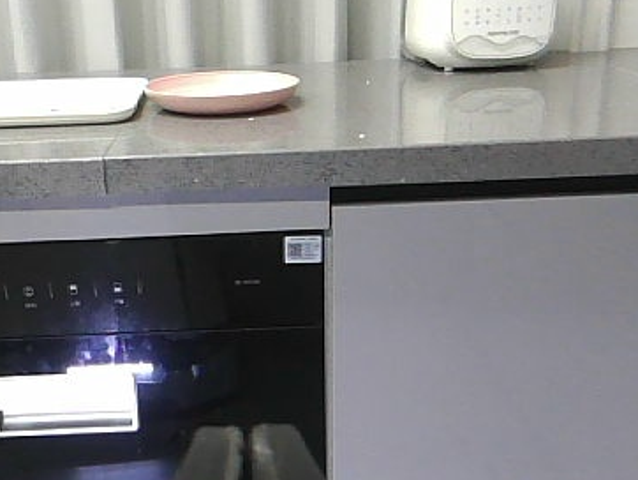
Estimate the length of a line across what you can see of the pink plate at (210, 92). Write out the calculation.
Actual size ≈ 19.4 cm
Endpoints: (145, 92), (293, 92)
Apparent size = 293 - 145 = 148 px
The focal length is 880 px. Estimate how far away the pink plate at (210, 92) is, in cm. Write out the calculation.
Depth = focal length * actual size / apparent size = 880 * 19.4 / 148 = 115.4 cm
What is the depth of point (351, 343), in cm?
97.3
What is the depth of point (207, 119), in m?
1.067
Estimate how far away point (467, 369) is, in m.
0.987
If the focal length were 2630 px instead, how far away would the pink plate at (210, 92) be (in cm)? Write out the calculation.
Depth = focal length * actual size / apparent size = 2630 * 19.4 / 148 = 344.7 cm
